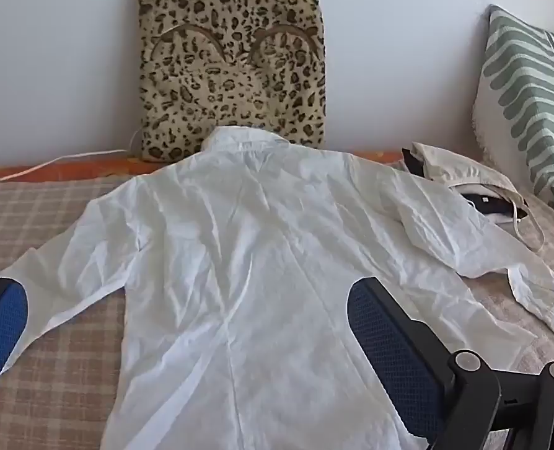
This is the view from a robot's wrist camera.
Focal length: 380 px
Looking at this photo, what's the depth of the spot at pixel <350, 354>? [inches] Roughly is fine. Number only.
15
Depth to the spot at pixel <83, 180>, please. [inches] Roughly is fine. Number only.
24
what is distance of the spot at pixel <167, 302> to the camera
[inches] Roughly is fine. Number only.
15
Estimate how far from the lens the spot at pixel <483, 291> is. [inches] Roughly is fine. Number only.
19
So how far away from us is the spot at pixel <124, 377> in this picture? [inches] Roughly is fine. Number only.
12
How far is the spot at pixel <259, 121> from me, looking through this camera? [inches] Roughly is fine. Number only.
28
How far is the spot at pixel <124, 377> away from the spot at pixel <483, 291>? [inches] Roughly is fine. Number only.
18
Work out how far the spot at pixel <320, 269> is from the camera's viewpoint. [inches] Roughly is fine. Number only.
19
